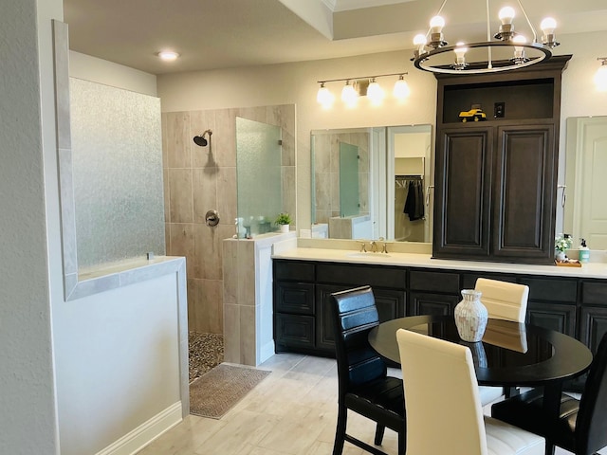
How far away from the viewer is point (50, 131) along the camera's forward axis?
7.05ft

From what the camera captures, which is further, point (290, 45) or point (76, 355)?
point (290, 45)

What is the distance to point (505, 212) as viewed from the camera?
12.3 ft

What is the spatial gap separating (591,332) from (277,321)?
2.41 meters

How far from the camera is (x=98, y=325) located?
246cm

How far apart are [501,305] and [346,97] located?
2.32 metres

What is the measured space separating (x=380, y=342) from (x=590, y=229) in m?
2.38

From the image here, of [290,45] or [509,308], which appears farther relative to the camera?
[290,45]

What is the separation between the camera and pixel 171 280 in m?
2.99

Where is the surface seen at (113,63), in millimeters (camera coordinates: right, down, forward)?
(-1807, -1564, 4598)

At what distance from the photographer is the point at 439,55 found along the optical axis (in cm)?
400

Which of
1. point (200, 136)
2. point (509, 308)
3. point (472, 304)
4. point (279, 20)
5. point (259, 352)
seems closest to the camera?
point (472, 304)

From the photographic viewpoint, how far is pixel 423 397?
1.87 m

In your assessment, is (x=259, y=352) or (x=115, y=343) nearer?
(x=115, y=343)

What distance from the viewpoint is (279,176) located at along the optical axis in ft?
15.4

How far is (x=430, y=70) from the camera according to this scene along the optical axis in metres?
2.62

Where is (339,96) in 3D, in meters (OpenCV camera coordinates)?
(0.33, -1.21, 4.46)

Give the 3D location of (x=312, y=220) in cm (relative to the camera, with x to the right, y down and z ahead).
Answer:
(9, -7, 468)

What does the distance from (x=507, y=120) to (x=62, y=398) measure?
3.43 meters

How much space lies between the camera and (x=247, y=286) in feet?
13.2

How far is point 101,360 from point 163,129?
320cm

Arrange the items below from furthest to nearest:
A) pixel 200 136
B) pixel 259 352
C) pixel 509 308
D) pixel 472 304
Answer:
pixel 200 136
pixel 259 352
pixel 509 308
pixel 472 304

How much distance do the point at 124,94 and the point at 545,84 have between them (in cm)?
312
